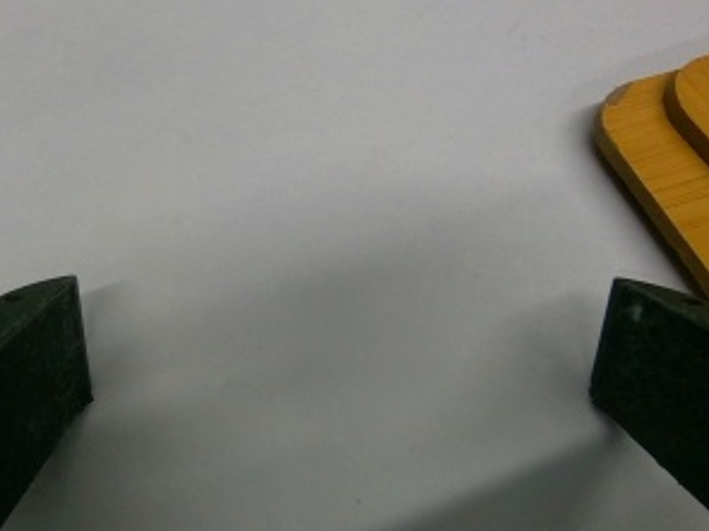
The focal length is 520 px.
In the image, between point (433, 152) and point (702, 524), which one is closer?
point (702, 524)

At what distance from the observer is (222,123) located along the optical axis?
4.86 inches

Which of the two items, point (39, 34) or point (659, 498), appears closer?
point (659, 498)

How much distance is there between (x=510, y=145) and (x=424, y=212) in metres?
0.029

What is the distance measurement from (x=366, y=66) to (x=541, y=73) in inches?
1.75

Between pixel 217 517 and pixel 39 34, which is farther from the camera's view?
pixel 39 34

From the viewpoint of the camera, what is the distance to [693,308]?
0.076 meters

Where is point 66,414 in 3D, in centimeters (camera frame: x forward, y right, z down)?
(7.6, -4.5, 2.3)

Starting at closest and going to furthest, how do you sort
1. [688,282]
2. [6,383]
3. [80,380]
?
[6,383], [80,380], [688,282]

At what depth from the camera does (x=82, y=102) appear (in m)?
0.123

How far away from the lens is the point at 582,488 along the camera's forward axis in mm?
95

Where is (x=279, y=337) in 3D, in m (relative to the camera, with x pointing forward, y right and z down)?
(0.101, -0.015, 0.014)

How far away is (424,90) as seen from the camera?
133mm

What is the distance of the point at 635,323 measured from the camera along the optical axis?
0.080 m

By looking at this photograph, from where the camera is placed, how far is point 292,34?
13.8 cm

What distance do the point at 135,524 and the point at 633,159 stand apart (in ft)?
0.396

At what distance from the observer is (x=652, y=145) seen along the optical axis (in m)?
0.119

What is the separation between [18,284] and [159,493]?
53 millimetres

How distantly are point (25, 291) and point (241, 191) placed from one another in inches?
2.06

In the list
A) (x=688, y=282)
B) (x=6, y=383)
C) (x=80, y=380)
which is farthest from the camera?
(x=688, y=282)

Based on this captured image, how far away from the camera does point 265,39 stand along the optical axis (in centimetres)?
13.7

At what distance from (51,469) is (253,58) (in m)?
0.105

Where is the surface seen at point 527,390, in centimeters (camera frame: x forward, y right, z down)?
(10.1, 3.2, 2.3)
